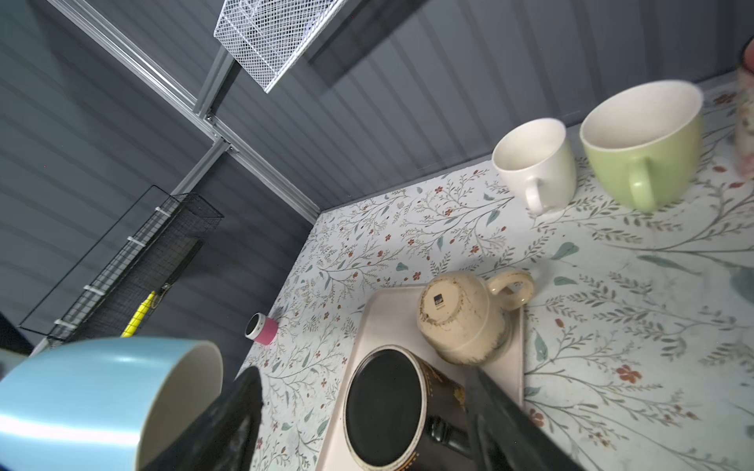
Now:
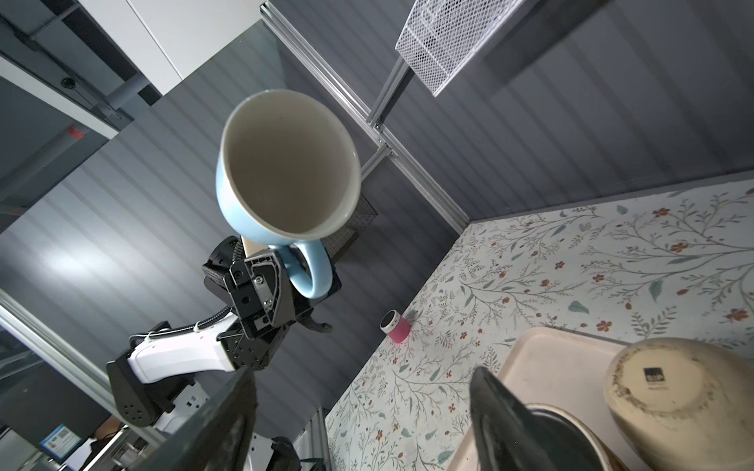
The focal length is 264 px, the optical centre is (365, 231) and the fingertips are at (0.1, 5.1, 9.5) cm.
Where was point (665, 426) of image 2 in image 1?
[445, 329]
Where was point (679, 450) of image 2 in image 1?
[452, 341]
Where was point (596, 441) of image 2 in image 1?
[412, 356]
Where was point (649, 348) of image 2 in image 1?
[435, 283]
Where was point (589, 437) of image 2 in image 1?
[408, 356]
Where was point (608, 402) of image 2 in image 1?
[419, 327]
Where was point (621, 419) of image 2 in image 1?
[426, 336]
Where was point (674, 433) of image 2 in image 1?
[449, 332]
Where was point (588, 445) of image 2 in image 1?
[407, 360]
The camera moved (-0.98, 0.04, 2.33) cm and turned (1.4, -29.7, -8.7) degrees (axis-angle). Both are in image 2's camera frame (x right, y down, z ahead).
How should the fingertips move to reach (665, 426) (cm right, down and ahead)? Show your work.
Same point in image 1: (445, 329)
Lens distortion: small
With the camera's turn undone = (445, 329) rotated by (-1.4, 29.7, 8.7) degrees = (619, 403)
Disparity in x = 619 - 665 = -46 px
Pixels from centre = 619 - 365 = 254 px
Depth = (focal length * move right - pixels from centre * move ahead) / disparity = (264 * (-0.98) - 254 * 2.33) / (-46) = (-258.72 - 591.82) / (-46) = -850.54 / (-46) = 18.5 cm
Right of the camera ≈ 21.0 cm
Down from the camera ≈ 12.7 cm
Offset = (right, down, depth) - fingertips = (21.0, 12.7, 18.5) - (0.1, 5.1, 9.5) = (20.9, 7.6, 9.0) cm
Would the fingertips close on that exact spot? no
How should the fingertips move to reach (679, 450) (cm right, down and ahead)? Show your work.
Same point in image 1: (452, 341)
Lens distortion: small
With the camera's turn undone = (452, 341) rotated by (-1.4, 29.7, 8.7) degrees = (629, 424)
Disparity in x = 629 - 679 = -50 px
Pixels from centre = 629 - 365 = 264 px
Depth = (focal length * move right - pixels from centre * move ahead) / disparity = (264 * (-0.98) - 264 * 2.33) / (-50) = (-258.72 - 615.12) / (-50) = -873.84 / (-50) = 17.5 cm
Right of the camera ≈ 20.8 cm
Down from the camera ≈ 13.5 cm
Offset = (right, down, depth) - fingertips = (20.8, 13.5, 17.5) - (0.1, 5.1, 9.5) = (20.7, 8.4, 8.0) cm
Would the fingertips close on that exact spot? no
